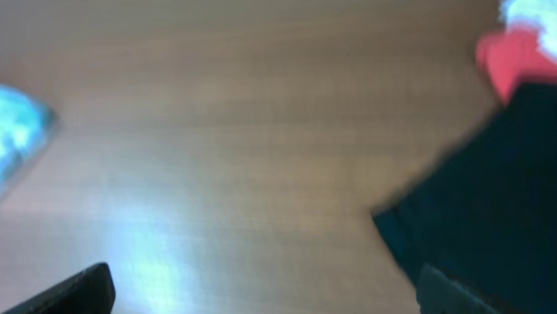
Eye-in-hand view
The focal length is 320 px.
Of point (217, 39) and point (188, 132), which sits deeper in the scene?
Point (217, 39).
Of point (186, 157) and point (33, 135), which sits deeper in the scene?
Point (33, 135).
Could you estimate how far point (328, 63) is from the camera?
49.0 cm.
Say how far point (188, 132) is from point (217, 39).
21.0 cm.
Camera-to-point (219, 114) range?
48.1 cm.
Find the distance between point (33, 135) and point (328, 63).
51.4 cm.
